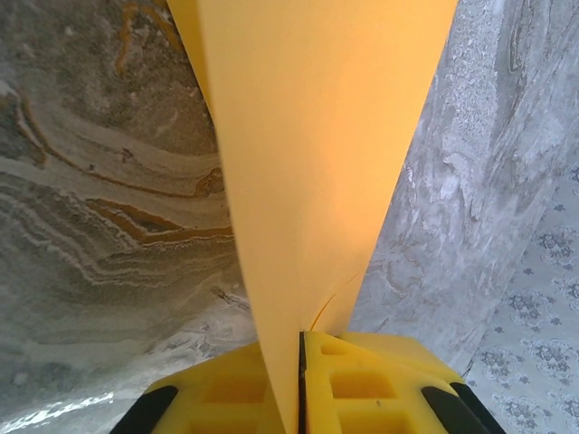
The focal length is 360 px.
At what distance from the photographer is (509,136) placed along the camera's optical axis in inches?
10.03

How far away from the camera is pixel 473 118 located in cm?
19.1

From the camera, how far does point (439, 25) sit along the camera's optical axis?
0.128m

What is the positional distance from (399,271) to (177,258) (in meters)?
0.144

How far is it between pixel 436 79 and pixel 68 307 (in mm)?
149

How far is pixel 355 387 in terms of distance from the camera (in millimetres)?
72

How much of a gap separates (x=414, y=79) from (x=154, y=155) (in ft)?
0.323

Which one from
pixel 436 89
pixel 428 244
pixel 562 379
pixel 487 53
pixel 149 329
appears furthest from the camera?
pixel 562 379

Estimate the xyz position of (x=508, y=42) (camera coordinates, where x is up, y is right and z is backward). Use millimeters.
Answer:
(93, 113, -185)

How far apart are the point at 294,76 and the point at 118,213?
2.03 inches

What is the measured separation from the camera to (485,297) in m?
0.456

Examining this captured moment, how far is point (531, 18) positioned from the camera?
19.6 centimetres

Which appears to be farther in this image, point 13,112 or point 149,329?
point 149,329

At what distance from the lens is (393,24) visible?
108 mm

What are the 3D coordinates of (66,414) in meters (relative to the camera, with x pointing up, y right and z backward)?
(-0.046, -0.053, -0.082)

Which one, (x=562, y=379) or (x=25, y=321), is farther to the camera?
(x=562, y=379)

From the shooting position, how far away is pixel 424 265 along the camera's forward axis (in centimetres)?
22.7
